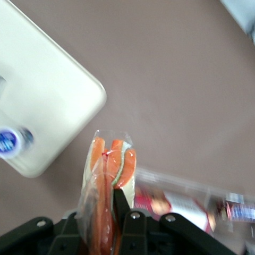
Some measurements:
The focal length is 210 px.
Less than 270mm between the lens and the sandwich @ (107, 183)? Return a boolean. true
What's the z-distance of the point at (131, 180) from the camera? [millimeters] 154mm
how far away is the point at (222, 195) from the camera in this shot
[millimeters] 515mm
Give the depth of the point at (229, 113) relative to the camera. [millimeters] 514mm
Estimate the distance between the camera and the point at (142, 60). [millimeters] 482mm
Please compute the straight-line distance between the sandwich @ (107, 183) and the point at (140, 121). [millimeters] 348mm
